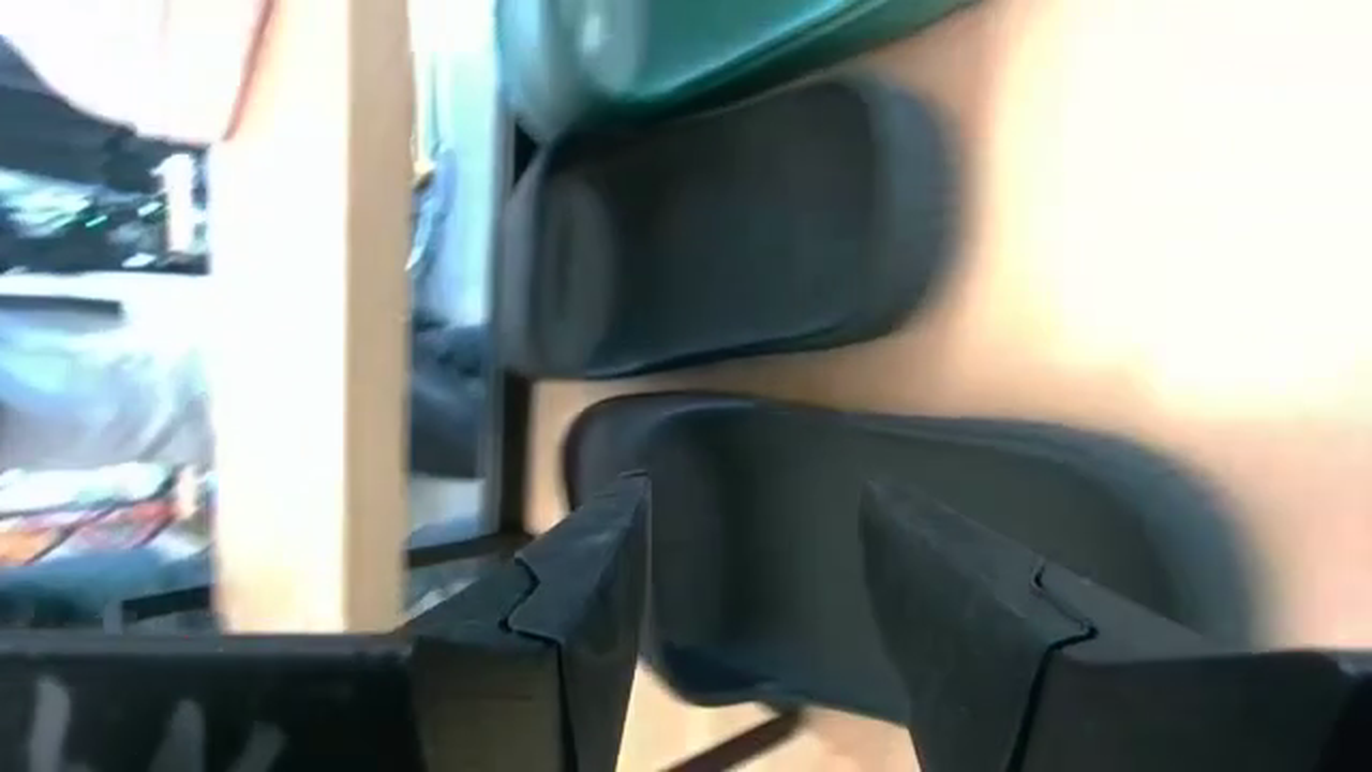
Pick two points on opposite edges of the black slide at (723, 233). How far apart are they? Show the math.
Actual size ≈ 7.5 cm
Endpoints: (707, 114), (740, 354)
Size in the image = √((740 - 707)² + (354 - 114)²) = 242 px
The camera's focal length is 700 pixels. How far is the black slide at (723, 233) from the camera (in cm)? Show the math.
Distance = focal length × actual size / size in the image = 700 × 7.5 / 242 = 21.7 cm
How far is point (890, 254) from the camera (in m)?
0.16
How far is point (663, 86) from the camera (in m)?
0.22
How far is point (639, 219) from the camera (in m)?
0.23
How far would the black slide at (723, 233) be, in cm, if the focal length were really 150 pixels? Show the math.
Distance = focal length × actual size / size in the image = 150 × 7.5 / 242 = 4.6 cm
